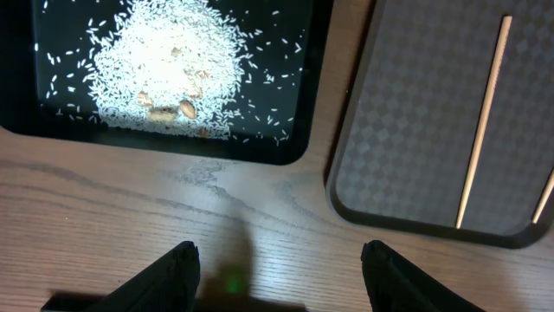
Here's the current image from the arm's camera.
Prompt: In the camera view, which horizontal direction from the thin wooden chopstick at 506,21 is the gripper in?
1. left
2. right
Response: 1. left

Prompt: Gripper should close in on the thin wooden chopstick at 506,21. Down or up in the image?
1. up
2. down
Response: 1. up

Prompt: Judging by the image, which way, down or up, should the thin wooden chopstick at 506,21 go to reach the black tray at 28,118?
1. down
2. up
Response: 1. down

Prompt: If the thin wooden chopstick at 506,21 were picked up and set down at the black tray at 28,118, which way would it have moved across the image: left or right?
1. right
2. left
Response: 2. left

